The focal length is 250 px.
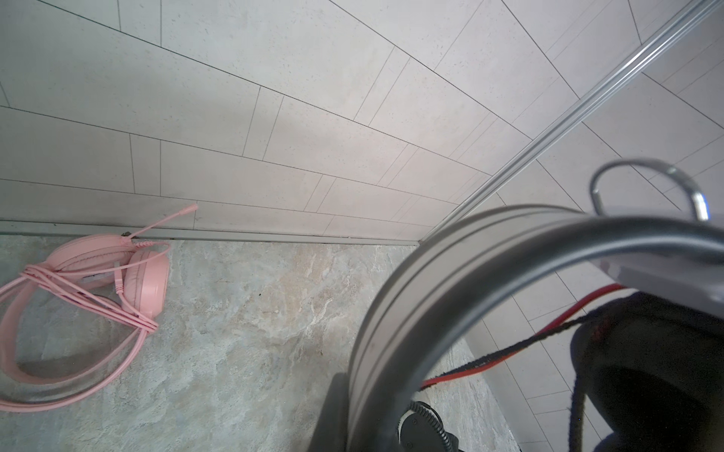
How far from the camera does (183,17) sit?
297 millimetres

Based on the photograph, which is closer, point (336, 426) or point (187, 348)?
point (336, 426)

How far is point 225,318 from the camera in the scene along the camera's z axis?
0.488 metres

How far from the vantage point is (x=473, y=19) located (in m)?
0.399

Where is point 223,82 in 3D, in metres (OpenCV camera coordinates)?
(-0.182, -0.212, 0.364)

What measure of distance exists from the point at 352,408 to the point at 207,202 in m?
0.561

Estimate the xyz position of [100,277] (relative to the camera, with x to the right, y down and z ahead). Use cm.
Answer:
(-35.9, 5.0, 36.4)

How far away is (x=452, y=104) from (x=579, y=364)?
1.726 feet

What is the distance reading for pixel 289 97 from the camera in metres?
0.411

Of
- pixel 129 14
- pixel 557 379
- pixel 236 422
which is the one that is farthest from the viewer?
pixel 557 379

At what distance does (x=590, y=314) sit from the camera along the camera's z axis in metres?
0.113

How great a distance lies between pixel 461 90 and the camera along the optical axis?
19.81 inches

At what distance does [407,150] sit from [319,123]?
9.00 inches

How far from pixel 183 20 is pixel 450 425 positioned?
33.84 inches

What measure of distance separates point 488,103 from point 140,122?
0.644 metres

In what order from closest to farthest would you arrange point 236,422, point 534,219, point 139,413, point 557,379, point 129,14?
point 534,219 → point 129,14 → point 139,413 → point 236,422 → point 557,379

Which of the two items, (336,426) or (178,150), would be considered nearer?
(336,426)

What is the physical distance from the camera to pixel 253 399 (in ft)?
1.445

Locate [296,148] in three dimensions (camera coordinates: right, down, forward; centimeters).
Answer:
(-10.4, -16.6, 49.6)

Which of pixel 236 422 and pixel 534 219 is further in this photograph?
pixel 236 422

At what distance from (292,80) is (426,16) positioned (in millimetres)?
218

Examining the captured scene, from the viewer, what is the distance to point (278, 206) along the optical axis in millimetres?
611

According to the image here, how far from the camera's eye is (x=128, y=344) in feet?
1.303
